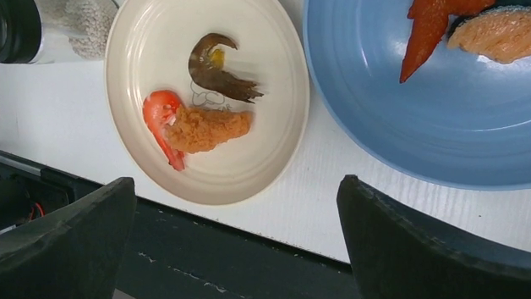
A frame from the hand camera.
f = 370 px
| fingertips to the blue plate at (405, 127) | 146 mm |
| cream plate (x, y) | (134, 42) |
